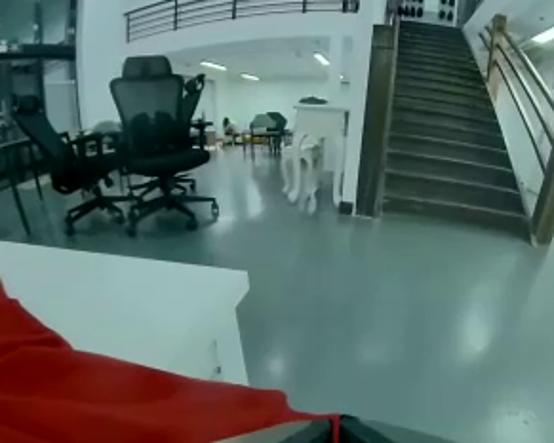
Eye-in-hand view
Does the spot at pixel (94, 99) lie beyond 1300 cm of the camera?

no

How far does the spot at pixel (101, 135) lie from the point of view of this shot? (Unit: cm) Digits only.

200.7

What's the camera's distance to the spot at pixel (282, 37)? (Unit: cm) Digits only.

528.6

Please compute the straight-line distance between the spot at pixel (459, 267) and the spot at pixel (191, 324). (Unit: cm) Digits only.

149.0

